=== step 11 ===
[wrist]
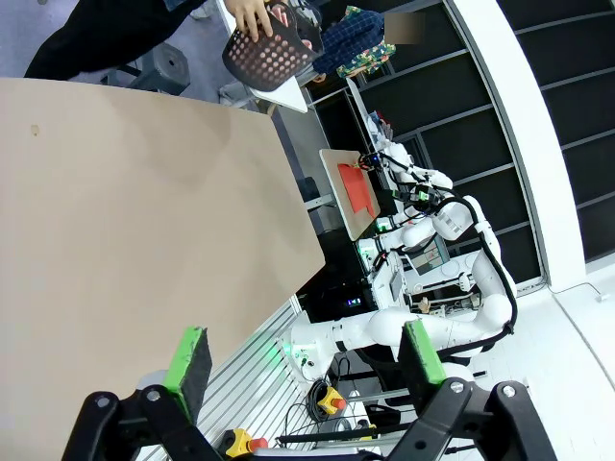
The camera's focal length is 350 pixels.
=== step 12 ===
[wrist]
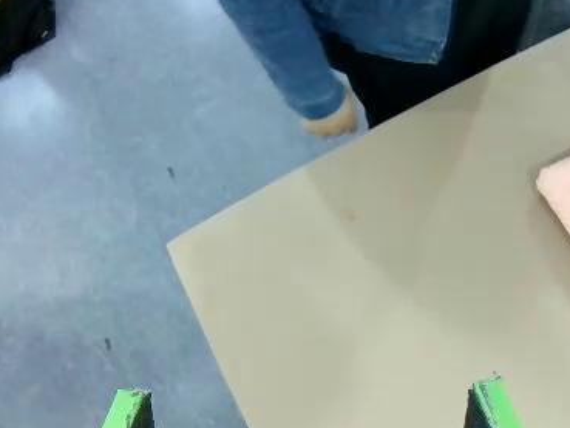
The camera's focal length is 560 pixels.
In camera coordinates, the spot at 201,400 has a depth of 1605 mm.
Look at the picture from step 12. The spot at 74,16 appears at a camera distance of 2340 mm.
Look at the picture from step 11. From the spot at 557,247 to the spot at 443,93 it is 2374 mm.
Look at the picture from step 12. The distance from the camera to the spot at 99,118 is 2072 mm.
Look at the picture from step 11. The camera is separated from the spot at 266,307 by 849 mm.
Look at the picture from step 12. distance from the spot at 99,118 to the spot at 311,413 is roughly 1692 mm
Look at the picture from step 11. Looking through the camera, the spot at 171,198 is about 662 mm away.
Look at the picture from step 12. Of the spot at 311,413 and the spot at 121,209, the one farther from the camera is the spot at 121,209.
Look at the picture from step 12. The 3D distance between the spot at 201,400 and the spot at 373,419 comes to 1042 mm.
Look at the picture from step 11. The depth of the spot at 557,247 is 3497 mm.
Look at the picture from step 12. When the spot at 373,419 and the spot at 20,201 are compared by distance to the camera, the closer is the spot at 373,419.
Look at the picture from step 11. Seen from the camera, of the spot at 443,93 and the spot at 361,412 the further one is the spot at 443,93.
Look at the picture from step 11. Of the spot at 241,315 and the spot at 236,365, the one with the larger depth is the spot at 236,365.
